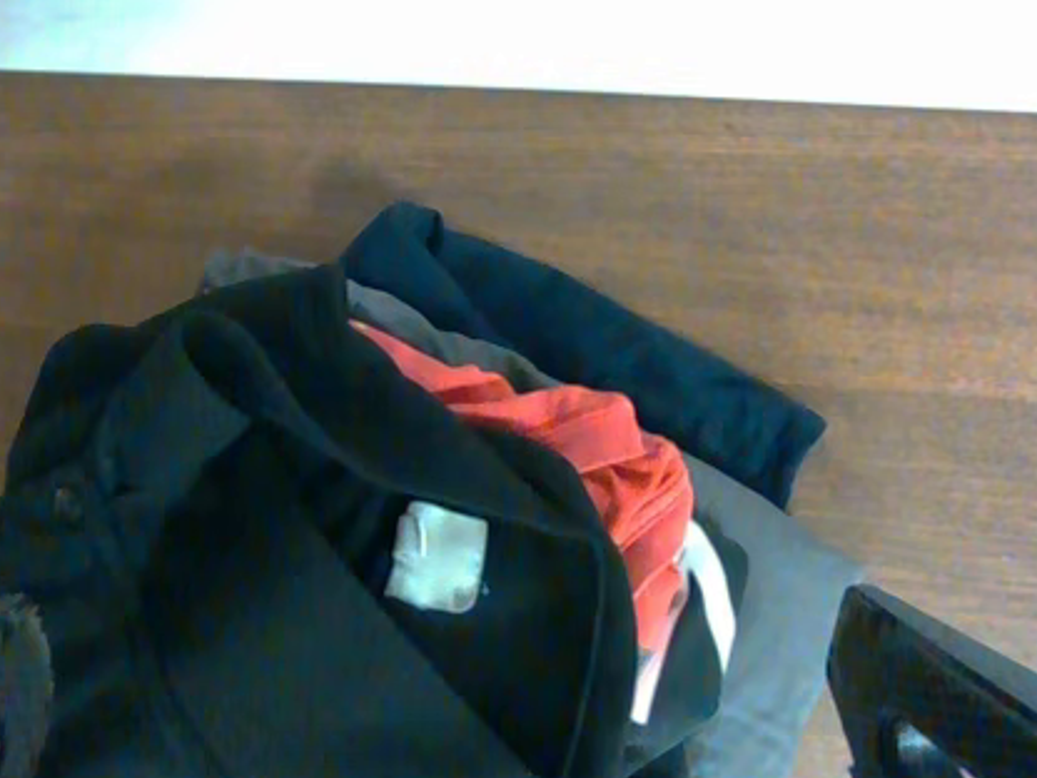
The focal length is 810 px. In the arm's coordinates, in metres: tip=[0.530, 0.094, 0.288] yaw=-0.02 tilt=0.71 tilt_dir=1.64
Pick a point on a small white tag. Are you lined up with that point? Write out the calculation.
Small white tag: pixel (439, 537)
Going straight down, the gripper lands at: (480, 586)
Offset right in the picture ≈ -0.012 m
Offset up in the picture ≈ 0.014 m
Picture right, in the arm's axes = (cos(yaw), sin(yaw)) = (cos(-0.02), sin(-0.02)) = (1.000, -0.020)
Picture up, in the arm's axes = (-sin(yaw), cos(yaw)) = (0.020, 1.000)
Move = offset right · picture right + offset up · picture up = -0.012 · (1.000, -0.020) + 0.014 · (0.020, 1.000) = (-0.012, 0.014) m
Target = tip + move = (0.530, 0.094) + (-0.012, 0.014) = (0.518, 0.108) m
Length of the move = √((-0.012)² + 0.014²) = 0.018 m
Lined up (within 0.02 m)? 0.018 < 0.02, so yes
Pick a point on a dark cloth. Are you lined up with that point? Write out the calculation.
Dark cloth: pixel (489, 295)
Going straight down, the gripper lands at: (480, 586)
Offset right in the picture ≈ -0.001 m
Offset up in the picture ≈ 0.130 m
Picture right, in the arm's axes = (cos(yaw), sin(yaw)) = (cos(-0.02), sin(-0.02)) = (1.000, -0.020)
Picture up, in the arm's axes = (-sin(yaw), cos(yaw)) = (0.020, 1.000)
Move = offset right · picture right + offset up · picture up = -0.001 · (1.000, -0.020) + 0.130 · (0.020, 1.000) = (0.002, 0.130) m
Target = tip + move = (0.530, 0.094) + (0.002, 0.130) = (0.532, 0.224) m
Length of the move = √(0.002² + 0.130²) = 0.130 m
Lined up (within 0.02 m)? 0.130 ≥ 0.02, so no
